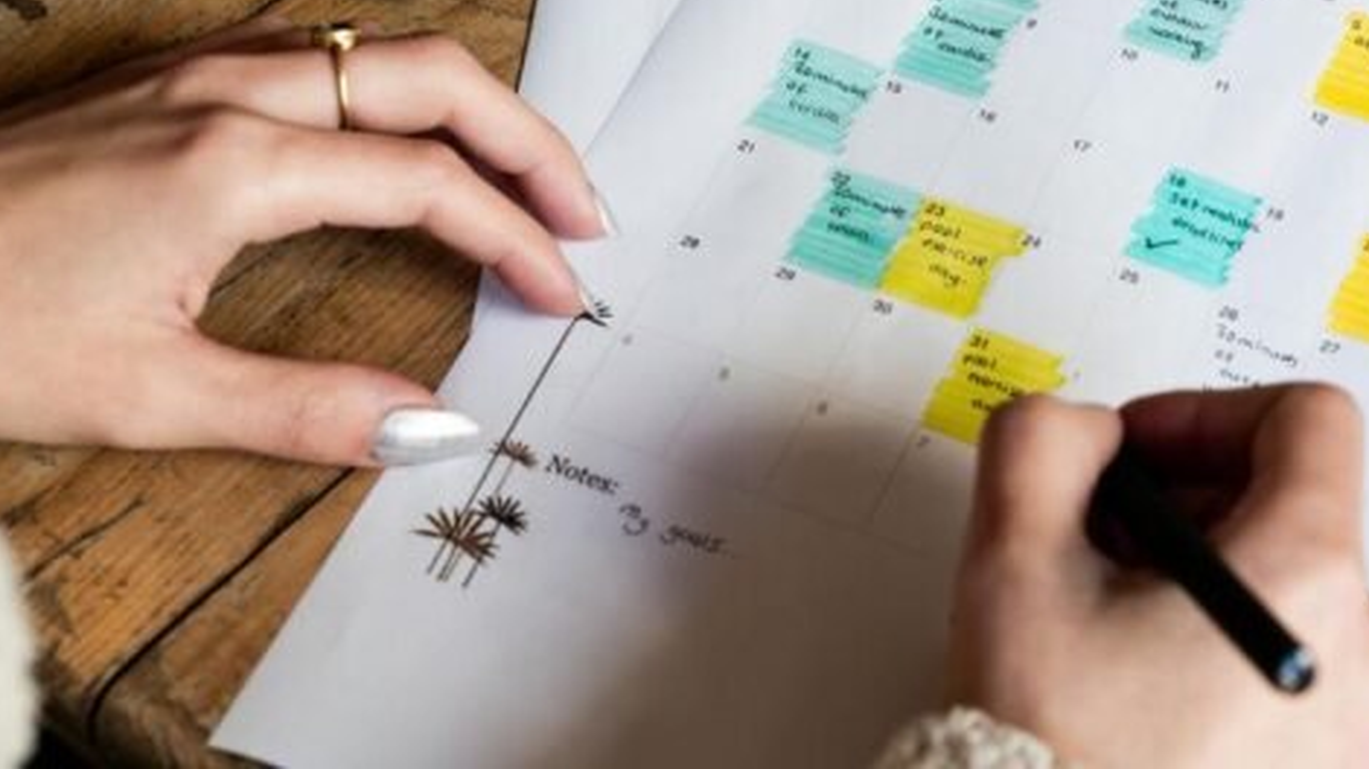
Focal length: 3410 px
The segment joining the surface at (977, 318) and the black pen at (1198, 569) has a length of 9 centimeters.
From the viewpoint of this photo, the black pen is 63 centimeters away.
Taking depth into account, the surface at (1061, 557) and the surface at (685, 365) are 10 centimeters apart.
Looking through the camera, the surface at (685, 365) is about 69 centimeters away.
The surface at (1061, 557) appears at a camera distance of 64 centimeters.
